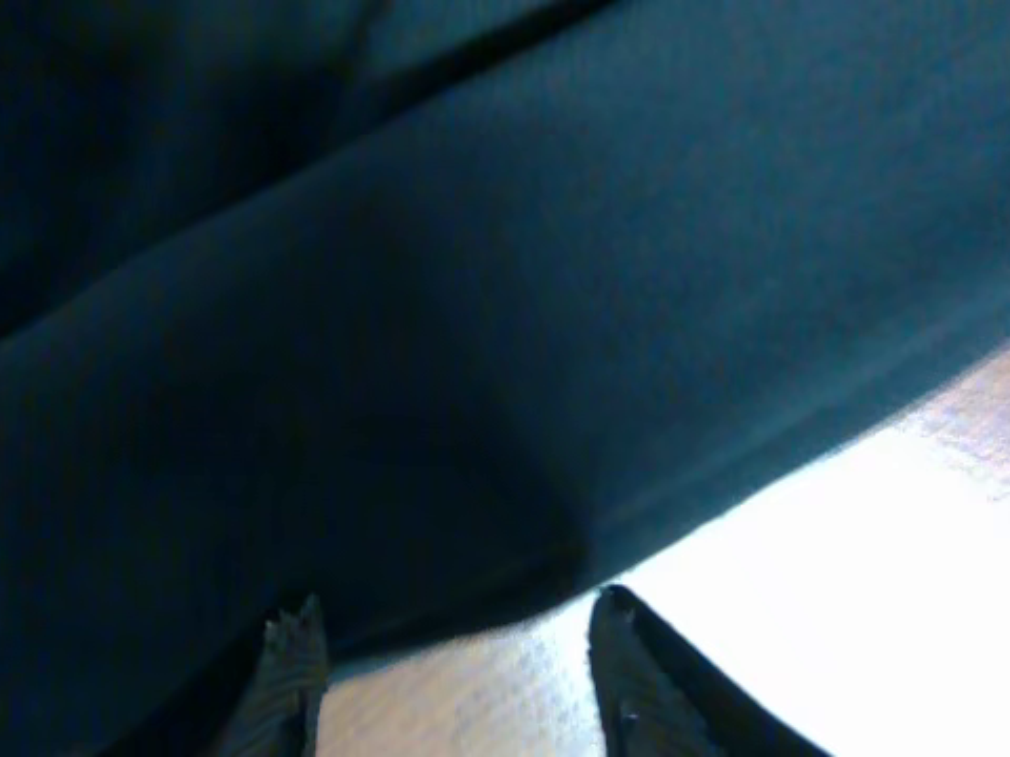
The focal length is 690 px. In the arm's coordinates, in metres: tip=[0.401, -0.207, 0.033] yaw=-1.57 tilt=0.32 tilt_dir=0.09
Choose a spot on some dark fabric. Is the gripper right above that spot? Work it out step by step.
Dark fabric: pixel (423, 387)
Going straight down, the gripper lands at: (459, 533)
Gap right in the image ≈ -0.007 m
Gap up in the image ≈ 0.028 m
Image right, in the arm's axes = (cos(yaw), sin(yaw)) = (cos(-1.57), sin(-1.57)) = (0.001, -1.000)
Image up, in the arm's axes = (-sin(yaw), cos(yaw)) = (1.000, 0.001)
Move = gap right · image right + gap up · image up = -0.007 · (0.001, -1.000) + 0.028 · (1.000, 0.001) = (0.028, 0.007) m
New position = tip + move = (0.401, -0.207) + (0.028, 0.007) = (0.429, -0.200) m
Length of the move = √(0.028² + 0.007²) = 0.029 m
Lined up (within 0.02 m)? 0.029 ≥ 0.02, so no
